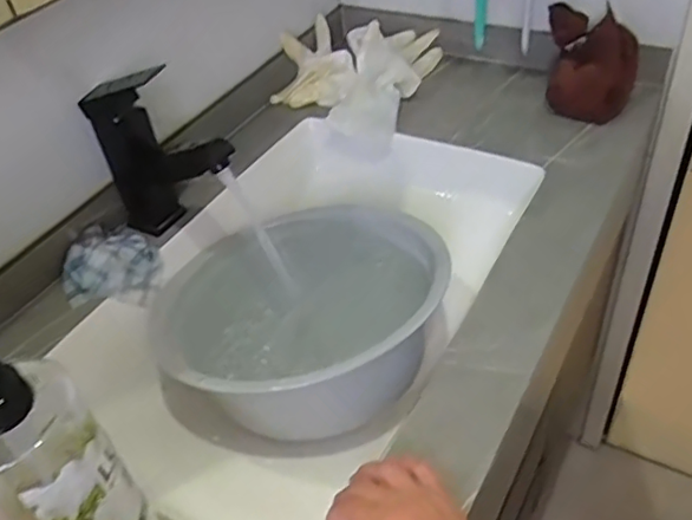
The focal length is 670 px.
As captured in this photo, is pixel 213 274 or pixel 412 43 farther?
pixel 412 43

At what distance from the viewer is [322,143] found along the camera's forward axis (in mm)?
889

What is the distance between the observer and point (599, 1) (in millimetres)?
857

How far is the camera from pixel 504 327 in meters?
0.61

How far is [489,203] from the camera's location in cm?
79.8

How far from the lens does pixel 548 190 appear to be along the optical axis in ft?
2.51

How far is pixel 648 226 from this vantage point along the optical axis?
1.13 m

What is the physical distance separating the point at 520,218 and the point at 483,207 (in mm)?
52

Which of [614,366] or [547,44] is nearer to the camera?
[547,44]

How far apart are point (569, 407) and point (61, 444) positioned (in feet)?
3.87

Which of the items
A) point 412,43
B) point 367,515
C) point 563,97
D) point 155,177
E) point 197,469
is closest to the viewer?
point 367,515

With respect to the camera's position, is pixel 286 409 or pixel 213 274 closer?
pixel 286 409

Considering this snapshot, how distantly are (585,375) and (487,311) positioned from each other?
795mm

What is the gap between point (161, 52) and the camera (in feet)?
3.62

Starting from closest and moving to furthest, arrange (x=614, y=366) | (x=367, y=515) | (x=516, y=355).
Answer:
(x=367, y=515) < (x=516, y=355) < (x=614, y=366)

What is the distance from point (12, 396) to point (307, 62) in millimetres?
752

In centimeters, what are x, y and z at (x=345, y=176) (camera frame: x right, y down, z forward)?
(-0.1, -11.0, 88.6)

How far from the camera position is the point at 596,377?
132.0 cm

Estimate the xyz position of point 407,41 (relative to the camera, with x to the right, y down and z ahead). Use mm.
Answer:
(94, -329, 1014)

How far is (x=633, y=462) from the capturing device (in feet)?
4.53

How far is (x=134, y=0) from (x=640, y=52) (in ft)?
2.45

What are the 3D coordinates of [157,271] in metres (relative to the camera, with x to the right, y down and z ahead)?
(-0.206, 0.012, 0.733)

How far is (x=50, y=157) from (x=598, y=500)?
128.7 centimetres
